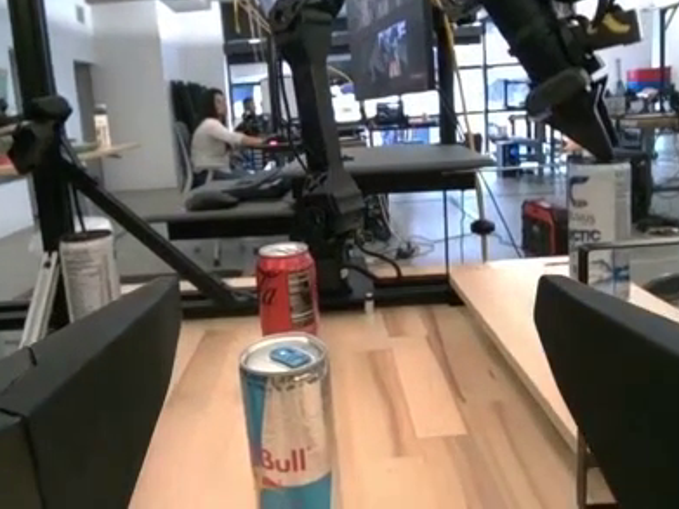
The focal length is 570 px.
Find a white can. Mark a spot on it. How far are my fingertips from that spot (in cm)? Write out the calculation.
Where the fingertips would meet: pixel (369, 296), depth ≈ 10.9 cm
White can: pixel (91, 271), depth ≈ 59.7 cm
Forward = object depth − fingertip depth = 59.7 − 10.9 = 48.8 cm
Right of the fingertips ≈ -24.8 cm
Down from the fingertips ≈ 5.7 cm
Distance = √(forward² + right² + down²) = √(48.8² + (-24.8)² + 5.7²) = 55.0 cm
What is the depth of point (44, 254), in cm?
75.6
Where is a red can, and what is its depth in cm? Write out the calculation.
Pixel: (287, 266)
Edge pixels: (257, 288), (315, 288)
Apparent size = 315 − 257 = 58 px
True size ≈ 6.2 cm
Depth = focal length × true size / apparent size = 570 × 6.2 / 58 = 60.9 cm
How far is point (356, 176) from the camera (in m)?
1.204
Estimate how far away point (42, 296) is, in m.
0.726
